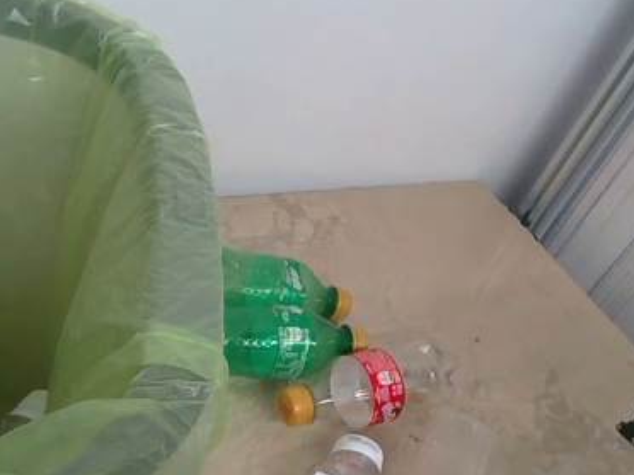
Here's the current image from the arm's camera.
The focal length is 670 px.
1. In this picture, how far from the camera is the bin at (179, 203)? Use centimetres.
21.2 cm
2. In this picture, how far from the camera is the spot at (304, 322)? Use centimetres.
54.0 cm
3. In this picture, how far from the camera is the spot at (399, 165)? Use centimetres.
85.2 cm
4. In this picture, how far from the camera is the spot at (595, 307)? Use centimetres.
80.1 cm
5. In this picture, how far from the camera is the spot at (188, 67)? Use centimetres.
61.8 cm
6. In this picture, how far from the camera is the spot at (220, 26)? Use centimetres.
60.4 cm
